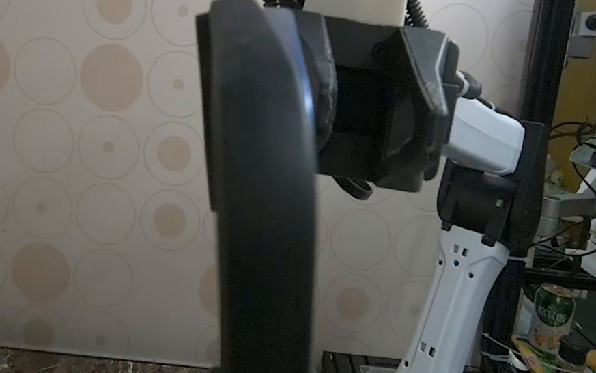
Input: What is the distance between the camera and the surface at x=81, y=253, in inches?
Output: 31.4 inches.
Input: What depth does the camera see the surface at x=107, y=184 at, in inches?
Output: 30.3 inches.
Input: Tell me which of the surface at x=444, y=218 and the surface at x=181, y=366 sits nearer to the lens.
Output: The surface at x=444, y=218.
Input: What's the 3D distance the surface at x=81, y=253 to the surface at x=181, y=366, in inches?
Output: 9.9 inches.
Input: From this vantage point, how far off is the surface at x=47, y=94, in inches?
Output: 28.4 inches.
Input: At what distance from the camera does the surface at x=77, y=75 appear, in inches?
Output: 28.3 inches.
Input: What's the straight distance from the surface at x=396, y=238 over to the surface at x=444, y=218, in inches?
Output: 11.9 inches.
